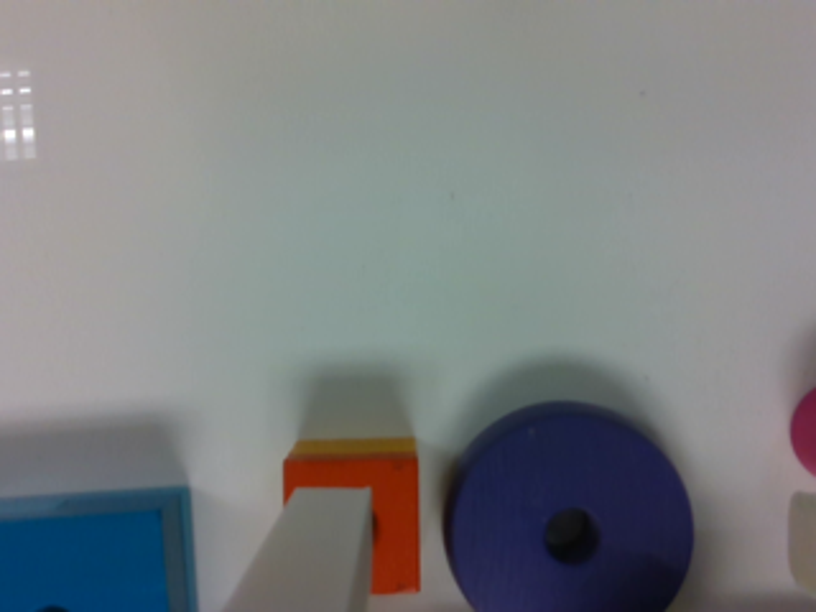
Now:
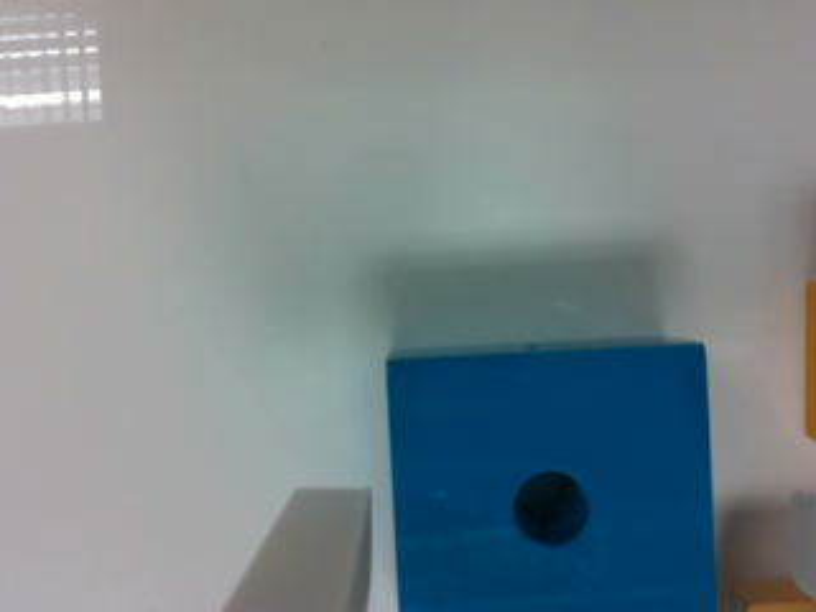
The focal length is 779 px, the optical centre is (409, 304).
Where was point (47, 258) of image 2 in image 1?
out of view
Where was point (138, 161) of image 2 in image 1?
out of view
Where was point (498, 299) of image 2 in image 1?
[61, 459]
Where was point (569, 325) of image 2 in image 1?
[117, 477]
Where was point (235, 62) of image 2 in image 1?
out of view
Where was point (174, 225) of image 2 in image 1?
out of view
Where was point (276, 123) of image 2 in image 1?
out of view
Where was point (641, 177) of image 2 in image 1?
[168, 363]
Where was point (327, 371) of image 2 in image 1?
out of view
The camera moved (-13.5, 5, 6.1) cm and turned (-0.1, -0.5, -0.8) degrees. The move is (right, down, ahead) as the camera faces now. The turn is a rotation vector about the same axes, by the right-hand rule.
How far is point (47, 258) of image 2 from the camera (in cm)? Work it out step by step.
In image 1: out of view, so can't triangulate
Depth ≈ 20.0 cm
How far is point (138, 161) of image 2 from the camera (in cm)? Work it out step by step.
In image 1: out of view, so can't triangulate
Depth ≈ 19.9 cm
